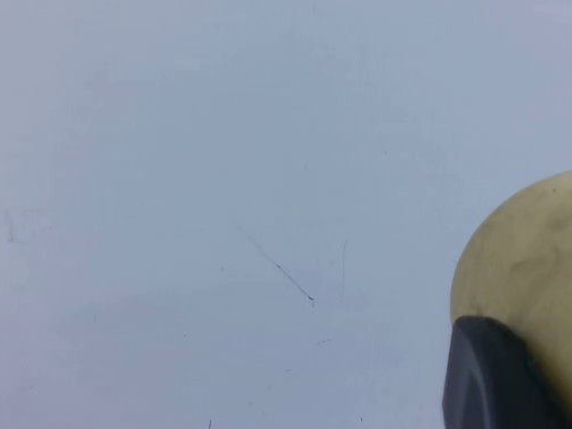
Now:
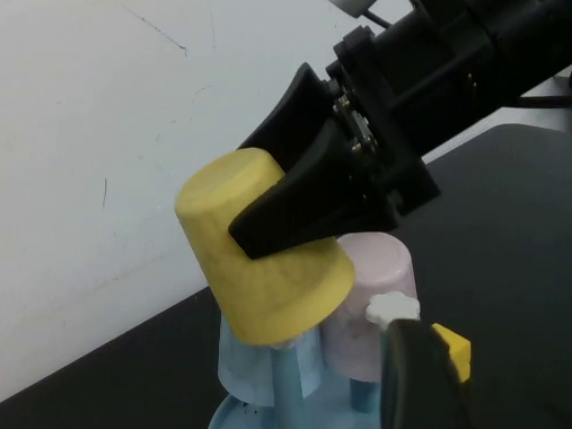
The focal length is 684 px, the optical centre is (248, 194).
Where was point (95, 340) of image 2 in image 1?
out of view
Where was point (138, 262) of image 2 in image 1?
out of view
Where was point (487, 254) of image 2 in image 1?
out of view
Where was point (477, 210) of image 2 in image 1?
out of view
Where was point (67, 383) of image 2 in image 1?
out of view
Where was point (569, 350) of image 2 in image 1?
out of view
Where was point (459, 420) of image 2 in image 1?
on the gripper
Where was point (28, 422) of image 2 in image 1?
out of view
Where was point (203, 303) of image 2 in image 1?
out of view
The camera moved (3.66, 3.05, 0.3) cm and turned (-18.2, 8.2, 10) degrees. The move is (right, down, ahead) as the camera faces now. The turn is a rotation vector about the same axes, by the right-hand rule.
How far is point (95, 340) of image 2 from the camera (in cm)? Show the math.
In image 1: out of view, so can't triangulate
Depth ≈ 68.9 cm
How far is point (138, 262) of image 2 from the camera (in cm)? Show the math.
In image 1: out of view, so can't triangulate
Depth ≈ 70.1 cm
